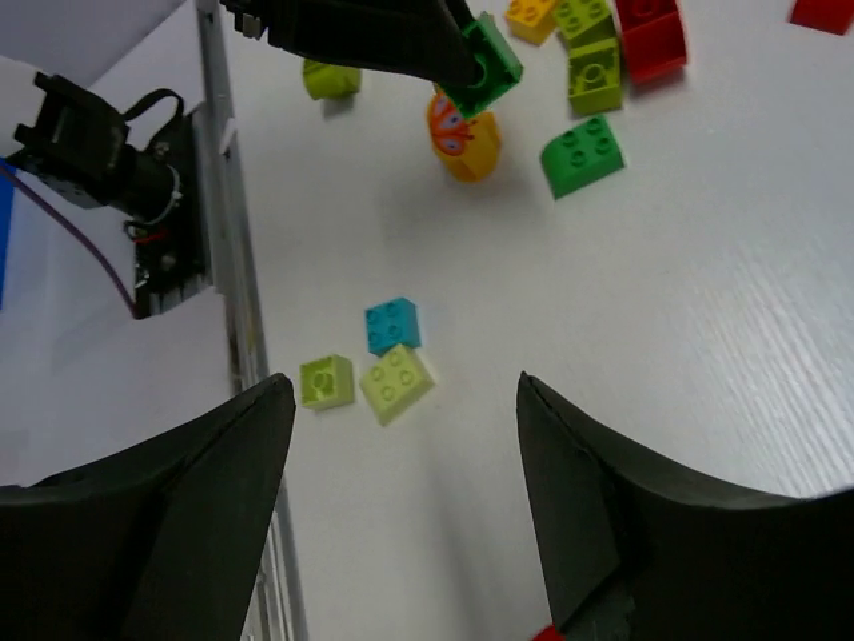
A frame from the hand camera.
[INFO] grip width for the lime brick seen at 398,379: 0.045 m
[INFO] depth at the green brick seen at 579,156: 0.324 m
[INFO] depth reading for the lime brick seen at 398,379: 0.343 m
